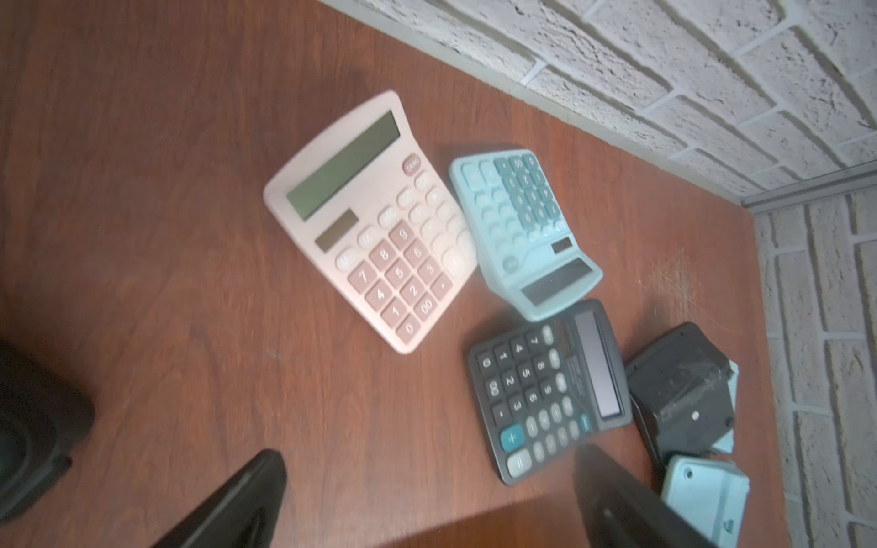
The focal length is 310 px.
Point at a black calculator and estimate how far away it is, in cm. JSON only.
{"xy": [549, 381], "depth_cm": 28.4}
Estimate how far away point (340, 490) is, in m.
0.219
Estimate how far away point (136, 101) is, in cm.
19.1
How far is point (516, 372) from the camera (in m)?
0.277
